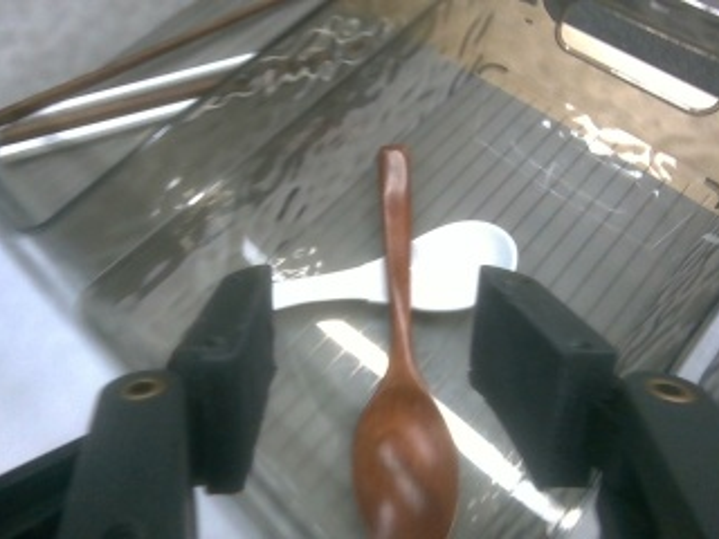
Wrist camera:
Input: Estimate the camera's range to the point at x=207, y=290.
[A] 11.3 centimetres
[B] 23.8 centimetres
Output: [B] 23.8 centimetres
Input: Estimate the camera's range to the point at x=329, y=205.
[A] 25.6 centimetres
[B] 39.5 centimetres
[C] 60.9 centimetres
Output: [A] 25.6 centimetres
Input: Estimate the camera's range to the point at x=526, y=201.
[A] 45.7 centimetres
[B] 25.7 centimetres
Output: [B] 25.7 centimetres
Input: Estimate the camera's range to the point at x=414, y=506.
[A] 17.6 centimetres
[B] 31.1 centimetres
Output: [A] 17.6 centimetres
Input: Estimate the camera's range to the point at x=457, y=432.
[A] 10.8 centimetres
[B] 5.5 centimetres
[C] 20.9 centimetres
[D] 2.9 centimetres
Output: [C] 20.9 centimetres
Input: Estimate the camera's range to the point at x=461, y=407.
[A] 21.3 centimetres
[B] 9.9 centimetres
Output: [A] 21.3 centimetres
